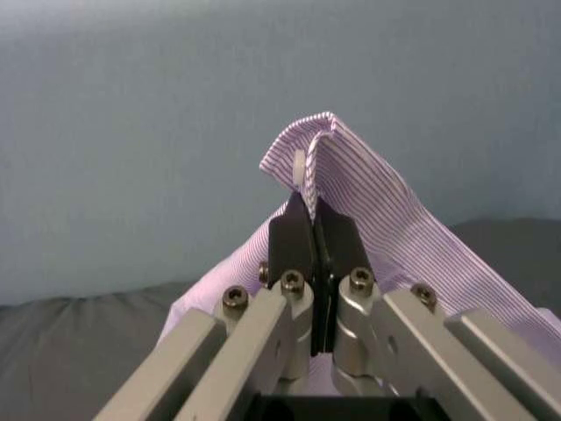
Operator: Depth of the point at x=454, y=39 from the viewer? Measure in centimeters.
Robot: 41.7
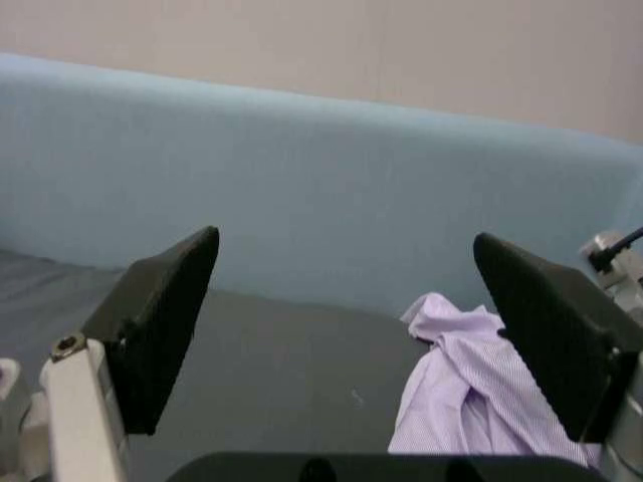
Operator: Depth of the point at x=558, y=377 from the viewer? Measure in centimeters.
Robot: 8.9
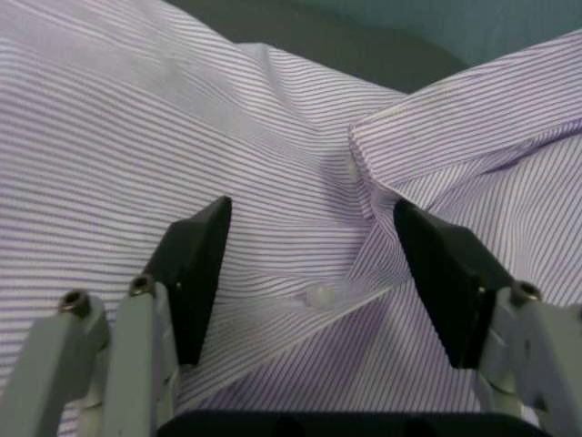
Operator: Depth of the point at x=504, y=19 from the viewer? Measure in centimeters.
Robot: 46.4
